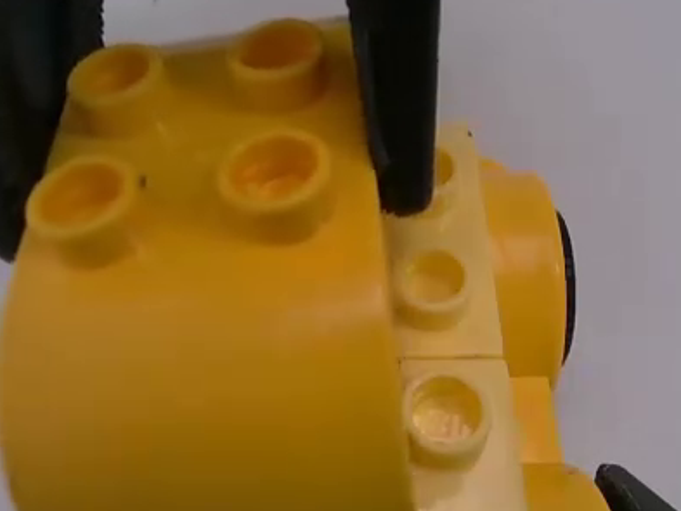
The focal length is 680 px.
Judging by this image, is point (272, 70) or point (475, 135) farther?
point (475, 135)

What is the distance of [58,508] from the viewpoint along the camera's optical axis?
0.182 feet

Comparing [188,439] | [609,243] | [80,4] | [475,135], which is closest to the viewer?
[188,439]

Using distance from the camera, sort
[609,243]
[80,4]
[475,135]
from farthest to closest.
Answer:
[475,135] > [609,243] > [80,4]

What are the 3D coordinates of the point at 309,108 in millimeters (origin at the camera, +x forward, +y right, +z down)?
(66, -3, -14)

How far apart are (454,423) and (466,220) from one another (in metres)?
0.03

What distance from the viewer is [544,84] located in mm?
157

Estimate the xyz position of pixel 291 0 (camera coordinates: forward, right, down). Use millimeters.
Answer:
(189, -13, -71)

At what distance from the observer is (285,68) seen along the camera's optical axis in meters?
0.07

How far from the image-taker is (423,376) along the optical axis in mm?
70

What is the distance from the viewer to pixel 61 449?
0.176 ft

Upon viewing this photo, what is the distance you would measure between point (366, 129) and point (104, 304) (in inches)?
1.07

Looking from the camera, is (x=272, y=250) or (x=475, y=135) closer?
(x=272, y=250)

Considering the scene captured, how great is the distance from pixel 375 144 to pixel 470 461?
3.2 centimetres

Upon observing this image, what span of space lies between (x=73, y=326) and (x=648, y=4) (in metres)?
0.17

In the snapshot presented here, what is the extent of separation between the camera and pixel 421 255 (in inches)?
3.12

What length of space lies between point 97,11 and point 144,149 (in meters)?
0.03

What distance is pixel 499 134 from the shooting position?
0.492ft

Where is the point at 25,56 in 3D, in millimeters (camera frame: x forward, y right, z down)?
(73, -34, -21)

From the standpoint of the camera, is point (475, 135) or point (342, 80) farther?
point (475, 135)

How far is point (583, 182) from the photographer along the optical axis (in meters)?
0.14

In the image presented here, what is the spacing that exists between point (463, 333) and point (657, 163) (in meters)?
0.09

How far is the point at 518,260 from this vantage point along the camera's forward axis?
90mm
